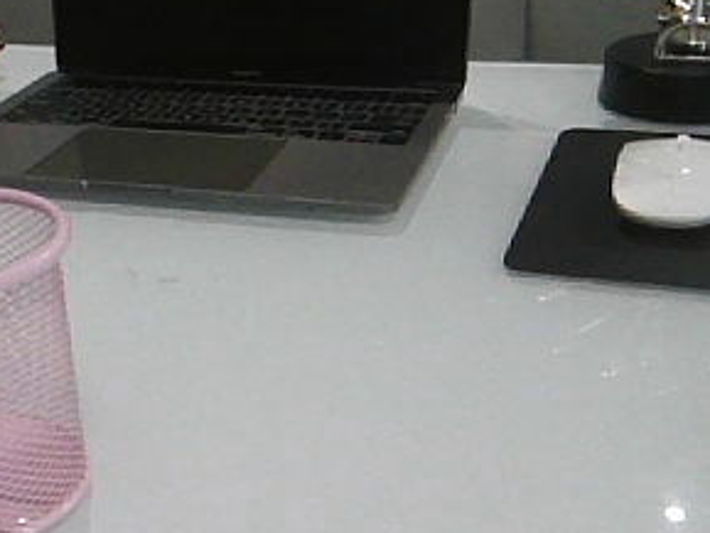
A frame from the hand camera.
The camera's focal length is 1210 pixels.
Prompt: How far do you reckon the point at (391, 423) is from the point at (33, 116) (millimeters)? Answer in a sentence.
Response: The Euclidean distance from the point at (391, 423) to the point at (33, 116) measures 420 mm.

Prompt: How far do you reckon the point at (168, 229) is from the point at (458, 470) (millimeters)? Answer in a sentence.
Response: The Euclidean distance from the point at (168, 229) to the point at (458, 470) measures 259 mm.

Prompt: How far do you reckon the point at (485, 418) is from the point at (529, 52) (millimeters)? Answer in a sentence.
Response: The Euclidean distance from the point at (485, 418) to the point at (529, 52) measures 631 mm.

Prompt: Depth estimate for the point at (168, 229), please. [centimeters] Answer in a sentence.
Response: In this image, the depth of the point at (168, 229) is roughly 63.6 cm.

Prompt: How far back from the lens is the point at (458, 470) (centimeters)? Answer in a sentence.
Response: The camera is separated from the point at (458, 470) by 43.5 cm.

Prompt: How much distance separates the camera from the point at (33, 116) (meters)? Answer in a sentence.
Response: From where the picture was taken, the point at (33, 116) is about 0.781 m away.

